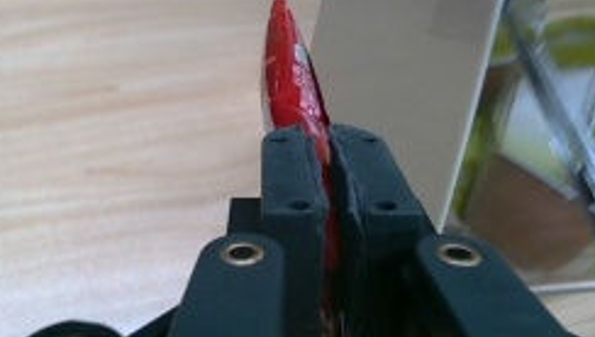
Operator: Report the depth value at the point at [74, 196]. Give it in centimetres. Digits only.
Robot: 22.6
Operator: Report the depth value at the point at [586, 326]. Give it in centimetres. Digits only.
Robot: 23.5
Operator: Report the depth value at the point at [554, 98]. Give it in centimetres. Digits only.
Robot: 15.6
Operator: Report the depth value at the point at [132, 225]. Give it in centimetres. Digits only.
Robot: 22.3
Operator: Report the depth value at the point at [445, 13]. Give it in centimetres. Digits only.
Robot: 17.7
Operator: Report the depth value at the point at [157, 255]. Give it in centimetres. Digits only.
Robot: 21.6
